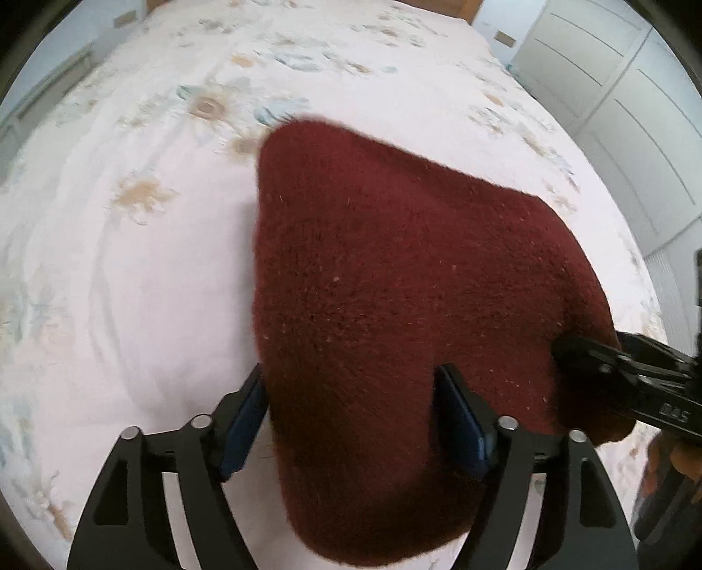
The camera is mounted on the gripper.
less depth (the surface at <388, 69> vs the surface at <129, 297>):
surface at <129, 297>
farther from lens, the surface at <289, 147> or the surface at <218, 135>:
surface at <218, 135>
which farther the surface at <251, 274> vs the surface at <269, 500>:
surface at <251, 274>
point-to-point distance the pale flowered cover at <131, 245>–the surface at <388, 69> (m):
0.54
